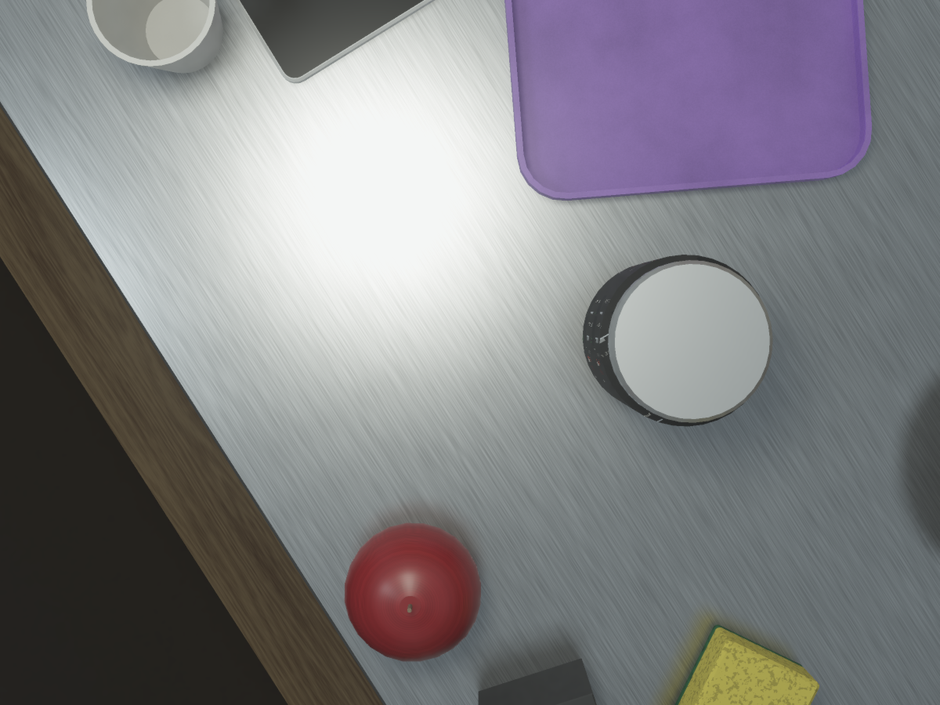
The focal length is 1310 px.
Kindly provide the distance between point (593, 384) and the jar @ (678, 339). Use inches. Estimated: 5.3 inches.
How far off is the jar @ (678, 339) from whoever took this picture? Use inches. It's about 26.0 inches away.
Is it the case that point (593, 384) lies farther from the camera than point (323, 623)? no
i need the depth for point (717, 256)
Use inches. I'd estimate 31.0 inches.
